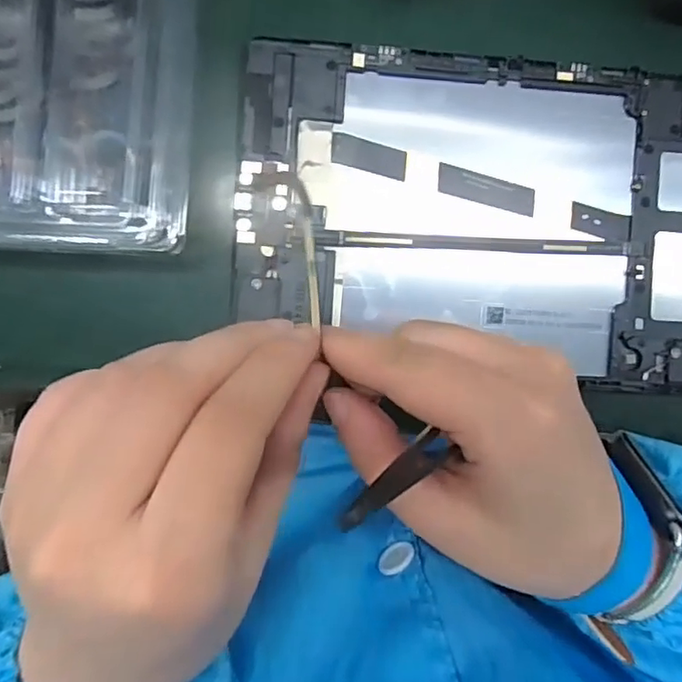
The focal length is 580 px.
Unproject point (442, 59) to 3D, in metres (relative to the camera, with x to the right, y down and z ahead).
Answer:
(0.047, -0.130, 0.254)

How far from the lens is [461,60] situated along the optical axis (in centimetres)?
25.5

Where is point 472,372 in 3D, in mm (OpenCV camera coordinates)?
(38, 8, 162)

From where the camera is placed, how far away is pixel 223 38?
0.913 ft

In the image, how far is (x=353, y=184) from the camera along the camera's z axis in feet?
0.857

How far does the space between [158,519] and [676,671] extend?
0.666 feet

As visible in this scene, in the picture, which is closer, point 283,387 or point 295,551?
point 283,387

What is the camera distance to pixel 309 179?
10.21 inches

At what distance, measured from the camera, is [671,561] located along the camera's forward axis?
193 mm

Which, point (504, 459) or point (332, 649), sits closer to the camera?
point (504, 459)

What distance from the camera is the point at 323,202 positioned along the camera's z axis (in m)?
0.260

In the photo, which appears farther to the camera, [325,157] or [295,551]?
[295,551]

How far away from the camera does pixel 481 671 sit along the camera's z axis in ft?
0.774

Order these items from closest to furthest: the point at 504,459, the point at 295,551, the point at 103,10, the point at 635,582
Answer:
the point at 504,459, the point at 635,582, the point at 103,10, the point at 295,551

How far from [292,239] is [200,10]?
0.403 ft

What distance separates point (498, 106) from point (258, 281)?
137 millimetres

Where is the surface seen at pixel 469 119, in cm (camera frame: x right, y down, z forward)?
(6.0, -10.4, 25.8)

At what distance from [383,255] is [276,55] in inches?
3.98

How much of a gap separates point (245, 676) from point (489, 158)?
0.793 feet

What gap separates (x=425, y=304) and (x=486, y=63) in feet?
0.379

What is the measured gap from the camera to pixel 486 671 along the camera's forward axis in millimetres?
235

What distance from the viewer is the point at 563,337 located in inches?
10.42

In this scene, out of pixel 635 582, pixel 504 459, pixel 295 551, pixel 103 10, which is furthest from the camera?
pixel 295 551
